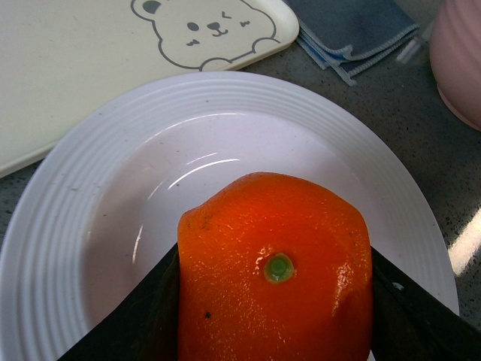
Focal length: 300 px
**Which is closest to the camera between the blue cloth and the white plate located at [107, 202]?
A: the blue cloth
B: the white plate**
B

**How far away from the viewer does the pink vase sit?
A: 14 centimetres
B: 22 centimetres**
B

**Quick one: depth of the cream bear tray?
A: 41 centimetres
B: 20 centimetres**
B

